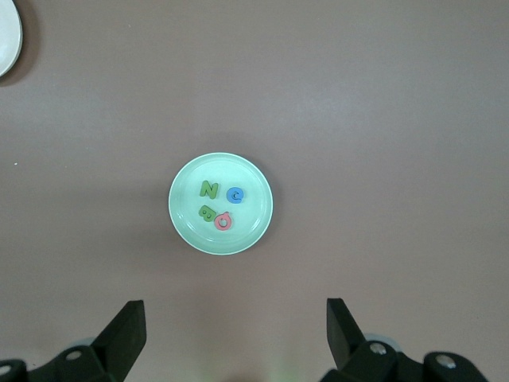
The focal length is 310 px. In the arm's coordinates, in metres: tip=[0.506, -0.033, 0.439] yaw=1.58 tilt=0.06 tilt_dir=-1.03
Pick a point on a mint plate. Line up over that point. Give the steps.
Mint plate: at (231, 238)
Spot straight below the gripper: (260, 190)
Gap right in the image ~ -0.059 m
Gap up in the image ~ -0.095 m
Image right, in the arm's axes = (cos(yaw), sin(yaw)) = (cos(1.58), sin(1.58)) = (-0.009, 1.000)
Image up, in the arm's axes = (-sin(yaw), cos(yaw)) = (-1.000, -0.009)
Move = gap right * image right + gap up * image up = -0.059 * (-0.009, 1.000) + (-0.095) * (-1.000, -0.009) = (0.096, -0.058) m
Target = tip + move = (0.506, -0.033) + (0.096, -0.058) = (0.602, -0.091) m
Length of the move = sqrt(0.096**2 + (-0.058)**2) = 0.112 m
Lined up to begin with (within 0.02 m)? 0.112 >= 0.02, so no
